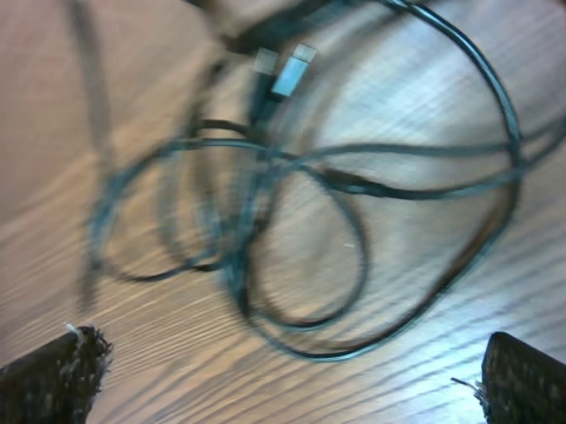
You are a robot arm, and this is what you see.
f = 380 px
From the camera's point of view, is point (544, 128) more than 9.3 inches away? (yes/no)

no

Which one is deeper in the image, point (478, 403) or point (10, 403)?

point (478, 403)

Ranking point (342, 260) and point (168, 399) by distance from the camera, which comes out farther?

point (168, 399)

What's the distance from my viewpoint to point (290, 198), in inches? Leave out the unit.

8.9

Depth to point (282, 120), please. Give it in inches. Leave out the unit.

8.6

